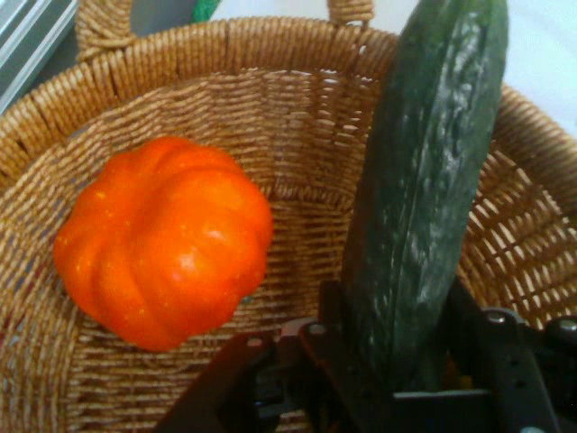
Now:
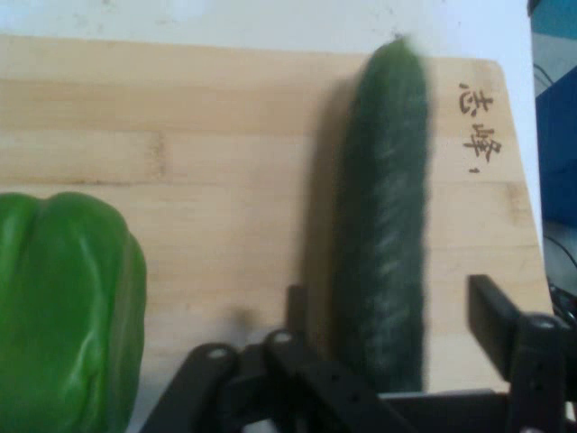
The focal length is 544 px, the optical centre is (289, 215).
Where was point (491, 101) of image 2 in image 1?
out of view
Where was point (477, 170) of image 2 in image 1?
out of view
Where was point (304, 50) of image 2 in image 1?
out of view
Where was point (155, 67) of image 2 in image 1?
out of view
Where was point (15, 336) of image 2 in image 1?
out of view
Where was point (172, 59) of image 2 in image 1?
out of view
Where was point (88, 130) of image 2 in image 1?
out of view
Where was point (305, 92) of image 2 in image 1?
out of view
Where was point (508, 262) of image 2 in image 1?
out of view
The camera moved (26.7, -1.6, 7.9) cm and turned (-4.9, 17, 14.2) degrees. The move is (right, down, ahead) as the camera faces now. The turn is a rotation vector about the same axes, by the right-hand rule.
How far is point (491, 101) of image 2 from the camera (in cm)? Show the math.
Match in image 1: out of view, so can't triangulate
Estimated depth ≈ 28.4 cm
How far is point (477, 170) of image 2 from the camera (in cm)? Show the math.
Match in image 1: out of view, so can't triangulate
Estimated depth ≈ 27.0 cm
